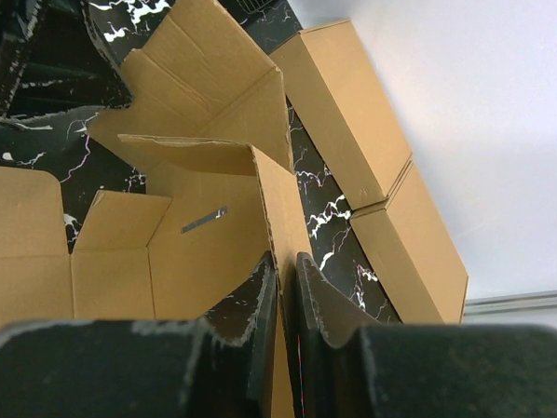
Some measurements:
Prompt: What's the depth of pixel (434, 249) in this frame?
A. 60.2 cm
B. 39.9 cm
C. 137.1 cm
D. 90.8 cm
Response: A

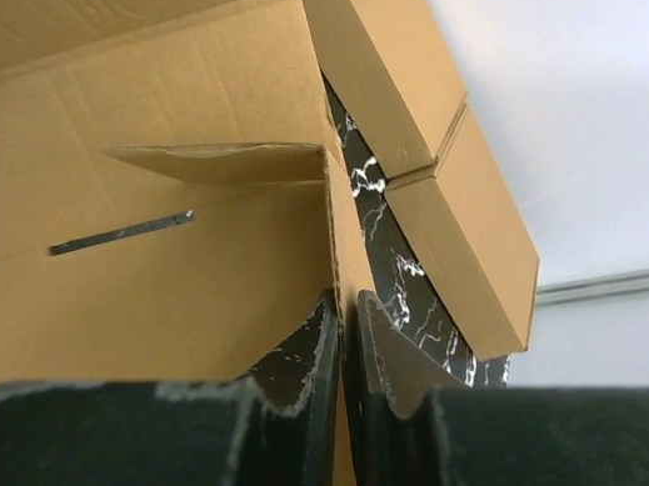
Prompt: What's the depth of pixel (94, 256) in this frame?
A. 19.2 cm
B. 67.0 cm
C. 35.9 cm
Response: A

